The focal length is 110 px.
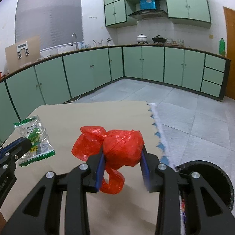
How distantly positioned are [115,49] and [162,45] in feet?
3.036

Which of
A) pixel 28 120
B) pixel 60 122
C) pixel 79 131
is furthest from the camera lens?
pixel 60 122

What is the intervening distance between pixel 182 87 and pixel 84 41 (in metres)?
2.135

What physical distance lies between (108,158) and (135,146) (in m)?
0.026

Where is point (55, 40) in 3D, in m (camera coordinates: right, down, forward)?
(-1.147, -1.384, 1.463)

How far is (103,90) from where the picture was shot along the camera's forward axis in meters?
1.991

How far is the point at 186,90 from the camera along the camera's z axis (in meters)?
1.703

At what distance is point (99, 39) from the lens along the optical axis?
2.154m

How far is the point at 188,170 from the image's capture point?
0.370 meters

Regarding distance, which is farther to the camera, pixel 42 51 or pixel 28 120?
pixel 42 51

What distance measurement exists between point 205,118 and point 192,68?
0.915m

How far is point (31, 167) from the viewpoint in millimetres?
201

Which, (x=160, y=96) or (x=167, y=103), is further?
(x=160, y=96)

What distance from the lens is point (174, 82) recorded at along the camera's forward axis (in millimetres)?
1792

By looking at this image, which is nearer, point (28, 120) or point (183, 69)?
point (28, 120)

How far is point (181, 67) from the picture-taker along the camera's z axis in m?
1.555

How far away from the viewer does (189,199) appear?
0.150 ft

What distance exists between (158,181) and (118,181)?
6.2cm

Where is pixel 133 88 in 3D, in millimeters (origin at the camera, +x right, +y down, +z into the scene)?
(267, -493, 1899)

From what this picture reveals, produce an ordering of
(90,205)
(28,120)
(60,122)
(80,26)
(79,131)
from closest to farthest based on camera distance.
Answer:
(90,205) < (28,120) < (79,131) < (60,122) < (80,26)

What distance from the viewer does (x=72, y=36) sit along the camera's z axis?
1.576m

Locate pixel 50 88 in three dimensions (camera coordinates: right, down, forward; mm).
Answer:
(-932, -397, 1341)

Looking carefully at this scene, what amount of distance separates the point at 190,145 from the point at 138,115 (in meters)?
0.761
